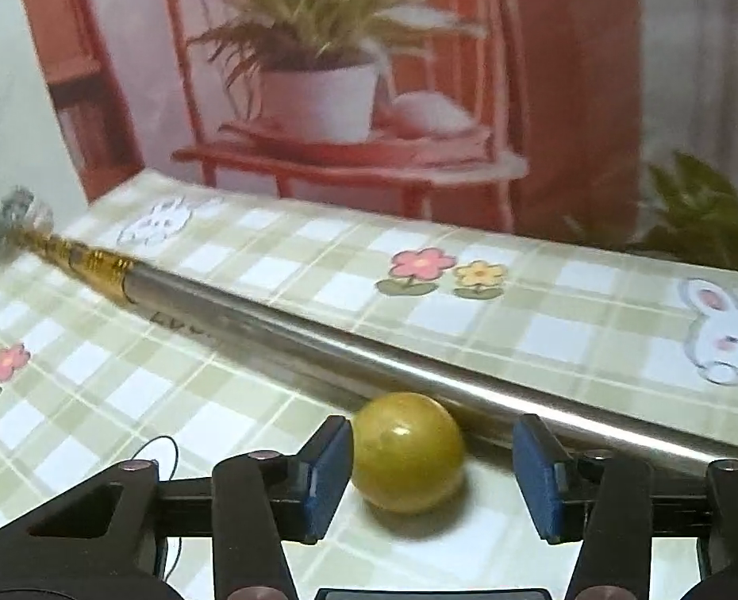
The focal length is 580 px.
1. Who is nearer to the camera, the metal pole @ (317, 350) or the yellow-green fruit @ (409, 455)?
the yellow-green fruit
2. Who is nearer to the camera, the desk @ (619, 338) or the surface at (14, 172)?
the desk @ (619, 338)
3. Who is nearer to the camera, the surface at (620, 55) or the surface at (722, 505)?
the surface at (722, 505)
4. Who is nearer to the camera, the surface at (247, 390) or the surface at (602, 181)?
the surface at (247, 390)
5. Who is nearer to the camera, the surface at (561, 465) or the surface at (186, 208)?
the surface at (561, 465)
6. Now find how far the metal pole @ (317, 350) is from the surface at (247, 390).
5.0 cm
